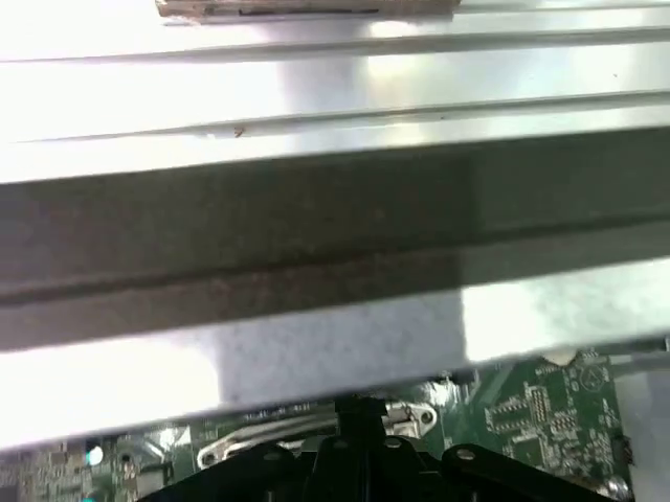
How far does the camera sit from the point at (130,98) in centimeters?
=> 19.1
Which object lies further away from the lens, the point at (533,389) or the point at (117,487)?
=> point at (533,389)
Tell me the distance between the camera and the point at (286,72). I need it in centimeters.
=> 20.3
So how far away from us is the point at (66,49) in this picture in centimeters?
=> 18.9
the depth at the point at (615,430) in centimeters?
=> 19.8
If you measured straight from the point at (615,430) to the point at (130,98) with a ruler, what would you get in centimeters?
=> 27.9
